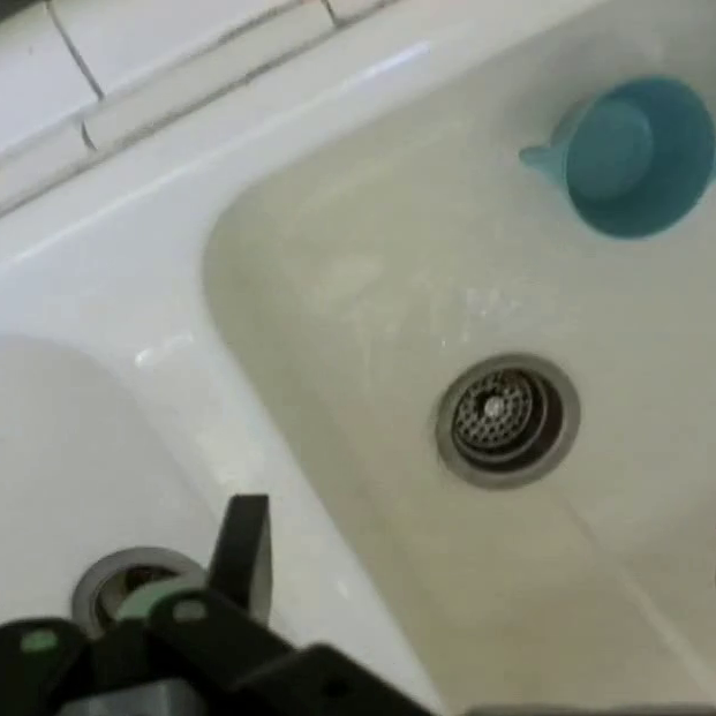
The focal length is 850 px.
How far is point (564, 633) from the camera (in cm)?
65.7
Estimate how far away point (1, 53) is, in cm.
32.1
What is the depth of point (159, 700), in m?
0.113
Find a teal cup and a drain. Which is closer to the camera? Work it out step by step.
Teal cup: pixel (632, 160), depth ≈ 54.1 cm
Drain: pixel (507, 421), depth ≈ 63.0 cm
Comparison: 54.1 < 63.0
Answer: teal cup
